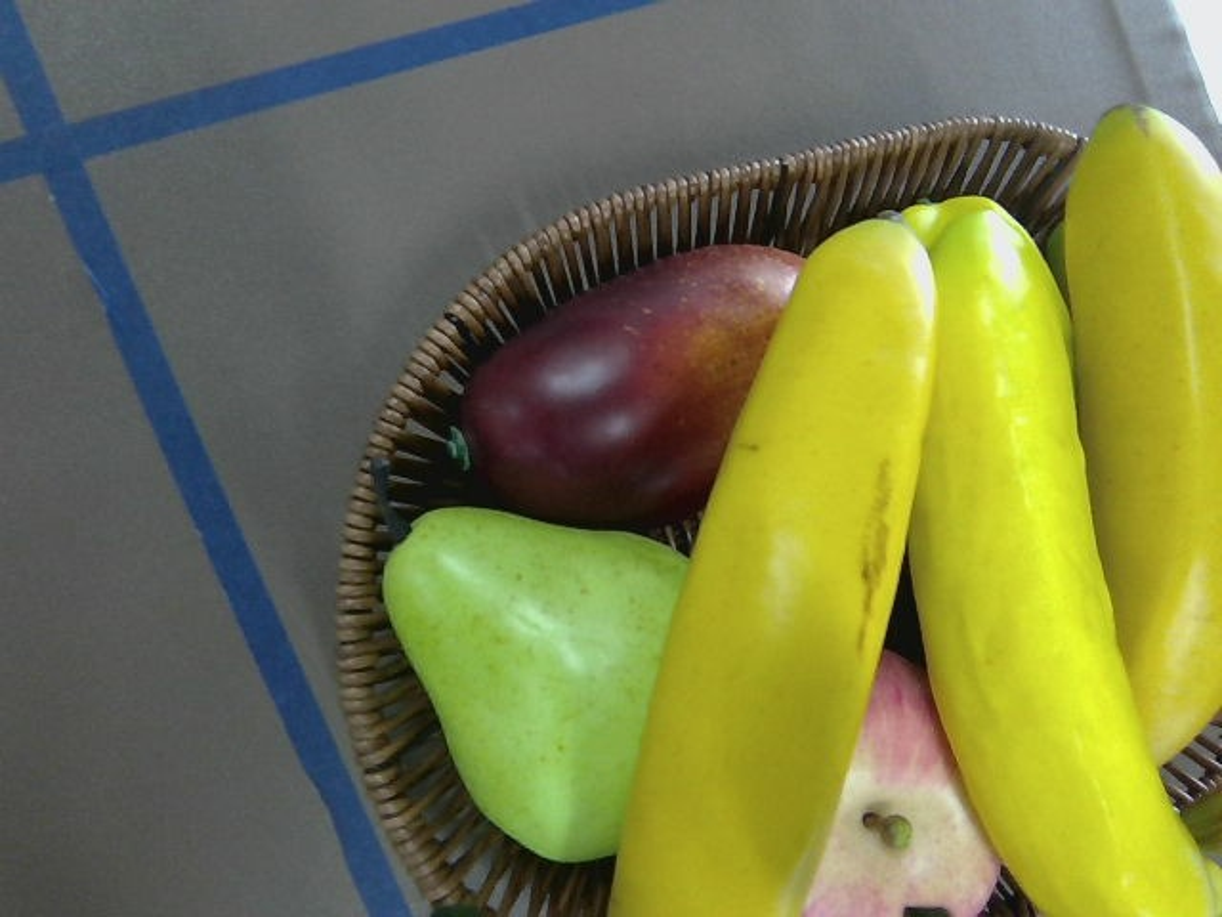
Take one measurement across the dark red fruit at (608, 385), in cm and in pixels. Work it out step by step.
Real span ≈ 7.2 cm
Opposite edges: (553, 521), (661, 259)
Span in pixels = sqrt((661 - 553)^2 + (521 - 259)^2) = 283 px
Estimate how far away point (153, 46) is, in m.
0.238
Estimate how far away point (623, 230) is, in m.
0.236
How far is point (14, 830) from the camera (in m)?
0.218
